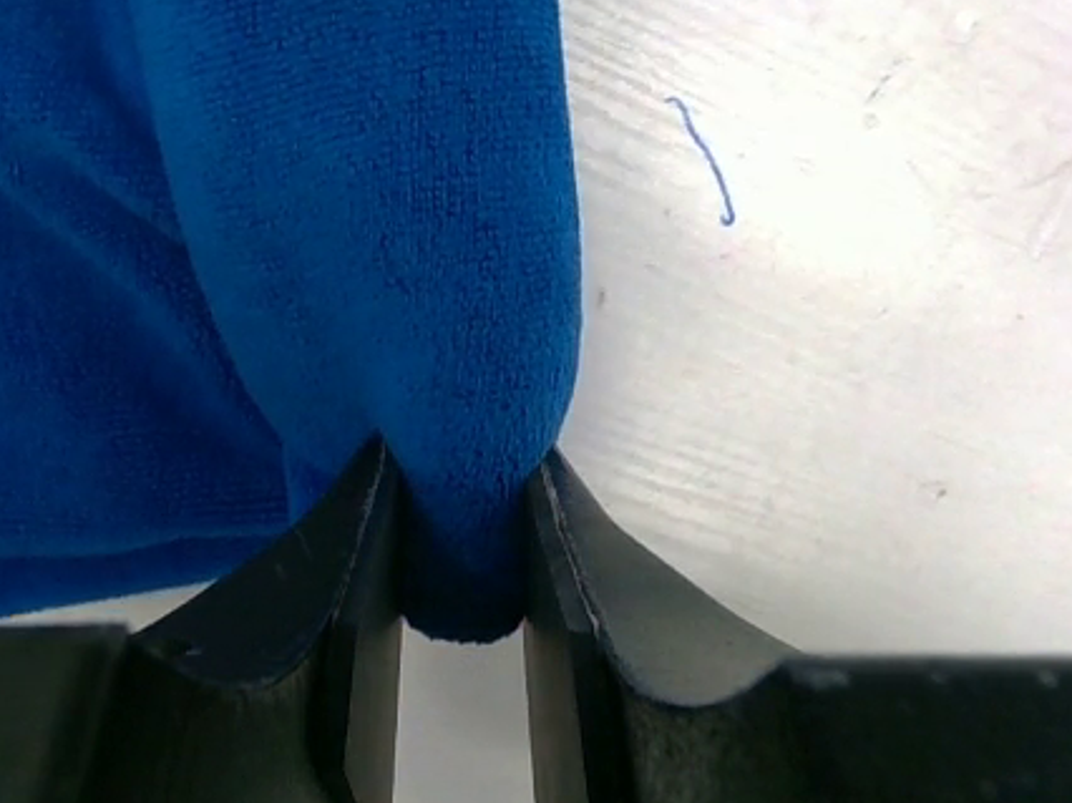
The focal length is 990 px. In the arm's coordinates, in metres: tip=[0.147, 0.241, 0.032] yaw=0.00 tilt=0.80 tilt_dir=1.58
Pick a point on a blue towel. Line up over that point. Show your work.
Blue towel: pixel (109, 137)
Where the gripper would land: (464, 467)
Error right in the image ≈ -0.059 m
Error up in the image ≈ 0.052 m
Image right, in the arm's axes = (cos(yaw), sin(yaw)) = (cos(0.00), sin(0.00)) = (1.000, 0.000)
Image up, in the arm's axes = (-sin(yaw), cos(yaw)) = (0.000, 1.000)
Move = error right * image right + error up * image up = -0.059 * (1.000, 0.000) + 0.052 * (0.000, 1.000) = (-0.059, 0.052) m
Goal = tip + move = (0.147, 0.241) + (-0.059, 0.052) = (0.088, 0.293) m
Distance to move = sqrt((-0.059)^2 + 0.052^2) = 0.079 m
Lined up before moving (within 0.02 m)? 0.079 >= 0.02, so no
